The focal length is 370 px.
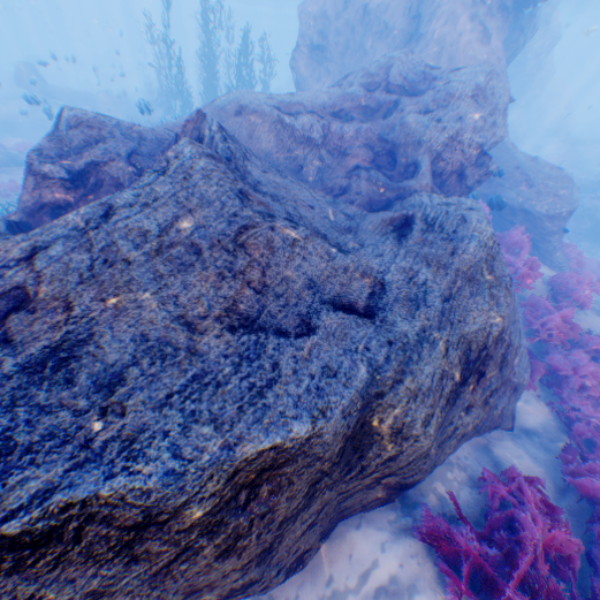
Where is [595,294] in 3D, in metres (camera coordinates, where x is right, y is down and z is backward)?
(9.01, -0.17, -11.02)

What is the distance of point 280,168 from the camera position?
8.33 metres

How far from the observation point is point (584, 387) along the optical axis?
733 centimetres

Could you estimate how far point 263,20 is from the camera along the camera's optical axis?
77088 mm

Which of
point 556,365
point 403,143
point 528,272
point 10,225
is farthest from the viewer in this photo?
point 528,272

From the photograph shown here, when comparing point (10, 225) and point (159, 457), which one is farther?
point (10, 225)

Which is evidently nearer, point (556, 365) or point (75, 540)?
point (75, 540)

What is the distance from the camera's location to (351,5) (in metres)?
16.4

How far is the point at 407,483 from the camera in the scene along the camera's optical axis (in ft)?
13.0

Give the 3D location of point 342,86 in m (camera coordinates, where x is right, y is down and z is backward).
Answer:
(1.23, -6.07, -10.56)

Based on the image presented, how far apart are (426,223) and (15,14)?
79565 mm

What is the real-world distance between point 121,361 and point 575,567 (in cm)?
544

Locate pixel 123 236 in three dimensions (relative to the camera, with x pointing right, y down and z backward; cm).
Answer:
(-166, -60, -352)

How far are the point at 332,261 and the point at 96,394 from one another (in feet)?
8.45

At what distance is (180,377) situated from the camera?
2.74 metres

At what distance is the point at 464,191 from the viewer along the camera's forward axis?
873 centimetres

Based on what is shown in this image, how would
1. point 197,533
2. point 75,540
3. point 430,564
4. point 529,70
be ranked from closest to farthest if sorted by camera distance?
1. point 75,540
2. point 197,533
3. point 430,564
4. point 529,70

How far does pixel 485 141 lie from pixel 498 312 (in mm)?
5802

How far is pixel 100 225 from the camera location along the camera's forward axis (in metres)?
3.58

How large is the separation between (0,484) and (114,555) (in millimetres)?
787

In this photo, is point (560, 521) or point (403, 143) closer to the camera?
point (560, 521)

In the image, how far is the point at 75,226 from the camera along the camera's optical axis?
3.58 m

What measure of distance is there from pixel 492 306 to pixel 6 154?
838 inches
